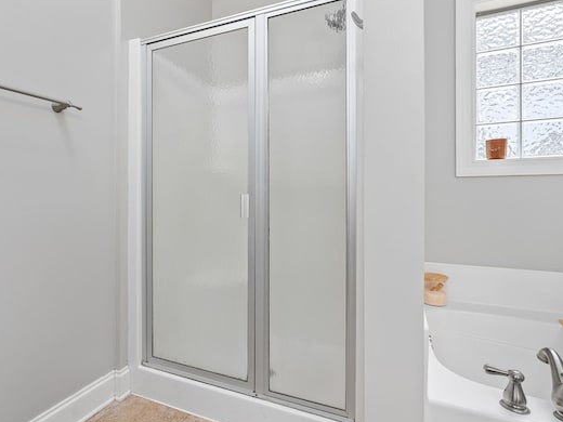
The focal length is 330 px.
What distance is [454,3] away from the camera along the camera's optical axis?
1954mm

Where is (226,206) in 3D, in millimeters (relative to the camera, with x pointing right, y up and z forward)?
(-259, 24, 1536)

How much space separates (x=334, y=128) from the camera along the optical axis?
4.37ft

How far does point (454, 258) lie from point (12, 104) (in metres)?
2.26

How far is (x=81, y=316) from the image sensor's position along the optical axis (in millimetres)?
1441

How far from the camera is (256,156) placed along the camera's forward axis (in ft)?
4.77

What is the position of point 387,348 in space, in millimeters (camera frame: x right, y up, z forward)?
(345, -456, 1136)

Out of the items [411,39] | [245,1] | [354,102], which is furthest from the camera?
[245,1]

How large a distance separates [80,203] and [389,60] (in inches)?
54.1

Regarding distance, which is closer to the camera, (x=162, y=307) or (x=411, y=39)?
(x=411, y=39)

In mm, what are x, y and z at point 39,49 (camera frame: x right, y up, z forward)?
(-963, 644, 1236)

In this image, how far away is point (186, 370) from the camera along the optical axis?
1.62 meters

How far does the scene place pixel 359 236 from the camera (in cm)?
125

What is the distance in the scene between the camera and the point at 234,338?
1532mm

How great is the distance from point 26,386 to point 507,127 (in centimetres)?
265

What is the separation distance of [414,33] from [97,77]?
1360 mm

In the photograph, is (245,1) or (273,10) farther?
(245,1)

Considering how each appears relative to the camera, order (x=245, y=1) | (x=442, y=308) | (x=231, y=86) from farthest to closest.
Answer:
(x=245, y=1) → (x=442, y=308) → (x=231, y=86)

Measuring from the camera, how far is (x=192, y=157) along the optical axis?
160 cm

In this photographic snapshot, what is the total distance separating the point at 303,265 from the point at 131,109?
3.87ft

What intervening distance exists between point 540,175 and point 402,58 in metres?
1.24

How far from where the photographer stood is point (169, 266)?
1.66 metres

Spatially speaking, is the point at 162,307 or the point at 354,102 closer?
the point at 354,102
